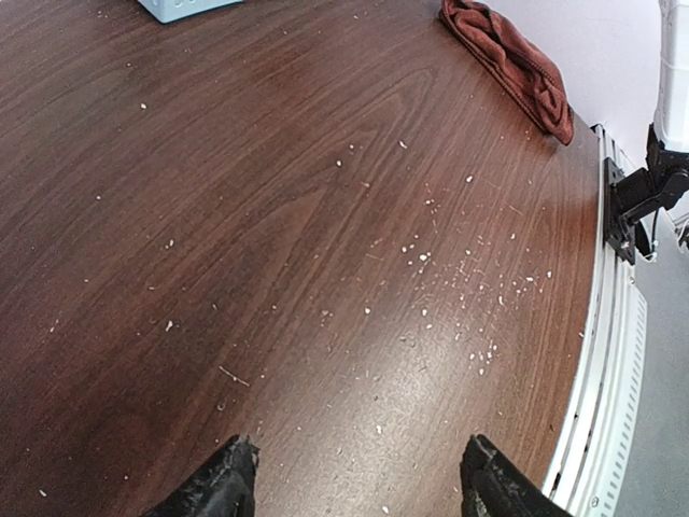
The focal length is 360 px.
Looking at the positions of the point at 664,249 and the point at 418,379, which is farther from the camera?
the point at 664,249

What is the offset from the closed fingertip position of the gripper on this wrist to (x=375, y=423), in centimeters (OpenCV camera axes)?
(1.1, 3.7, 10.5)

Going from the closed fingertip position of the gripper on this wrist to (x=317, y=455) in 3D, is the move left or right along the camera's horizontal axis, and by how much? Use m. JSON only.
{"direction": "left", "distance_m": 0.021}

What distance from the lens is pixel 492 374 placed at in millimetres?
242

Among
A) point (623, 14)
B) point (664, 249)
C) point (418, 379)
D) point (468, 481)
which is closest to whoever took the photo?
point (468, 481)

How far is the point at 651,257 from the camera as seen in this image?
0.425 meters

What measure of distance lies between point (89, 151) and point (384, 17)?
362 mm

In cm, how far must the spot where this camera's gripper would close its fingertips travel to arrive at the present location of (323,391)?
10.4

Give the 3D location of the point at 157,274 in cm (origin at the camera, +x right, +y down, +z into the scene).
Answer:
(-10.8, 0.2, 18.1)

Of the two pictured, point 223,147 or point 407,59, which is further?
point 407,59

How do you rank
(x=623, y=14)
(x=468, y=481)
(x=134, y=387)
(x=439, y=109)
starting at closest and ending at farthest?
(x=468, y=481) < (x=134, y=387) < (x=439, y=109) < (x=623, y=14)

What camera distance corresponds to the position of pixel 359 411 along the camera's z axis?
7.76 inches

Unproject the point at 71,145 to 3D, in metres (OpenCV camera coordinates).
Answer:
(-0.187, -0.082, 0.181)

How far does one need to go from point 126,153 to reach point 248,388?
0.166 metres

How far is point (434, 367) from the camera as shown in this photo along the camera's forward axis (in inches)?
8.88

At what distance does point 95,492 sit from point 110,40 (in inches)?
13.00

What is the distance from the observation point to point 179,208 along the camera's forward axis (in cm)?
19.8

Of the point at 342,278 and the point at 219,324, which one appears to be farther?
the point at 342,278

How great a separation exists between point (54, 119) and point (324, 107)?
0.210 meters

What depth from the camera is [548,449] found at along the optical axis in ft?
0.781

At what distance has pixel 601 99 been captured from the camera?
50.2 cm

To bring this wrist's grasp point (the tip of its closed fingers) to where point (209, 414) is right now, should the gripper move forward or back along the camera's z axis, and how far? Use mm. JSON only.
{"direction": "forward", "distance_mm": 74}

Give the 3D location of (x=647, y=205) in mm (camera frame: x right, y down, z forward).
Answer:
(394, -86, 371)

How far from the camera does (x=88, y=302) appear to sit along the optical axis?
160 millimetres

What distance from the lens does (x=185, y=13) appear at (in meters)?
0.246

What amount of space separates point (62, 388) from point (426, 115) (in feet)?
1.149

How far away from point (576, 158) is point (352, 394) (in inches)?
17.58
